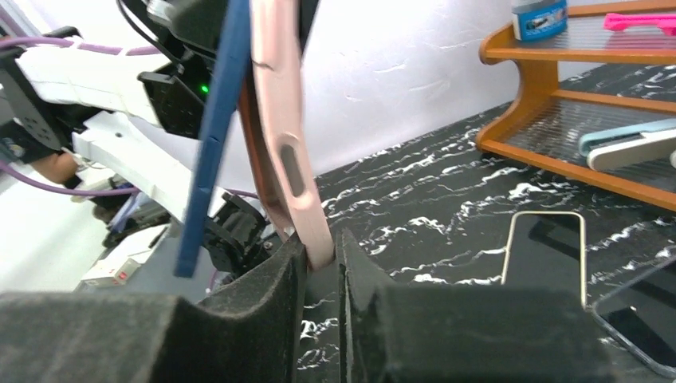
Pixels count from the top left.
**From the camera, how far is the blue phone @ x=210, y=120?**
Around 10 cm.

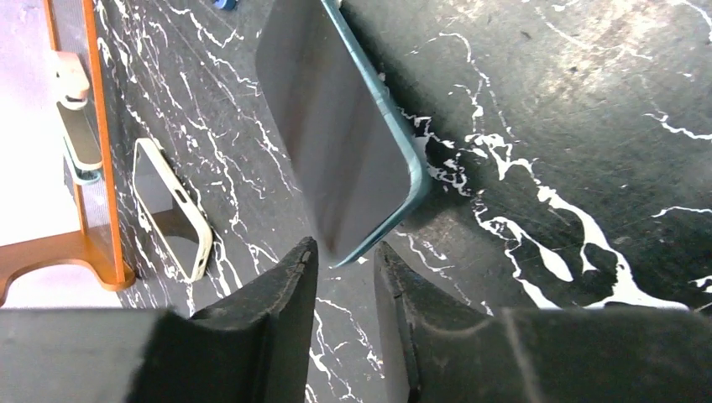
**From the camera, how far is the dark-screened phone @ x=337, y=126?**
Around 16 cm.

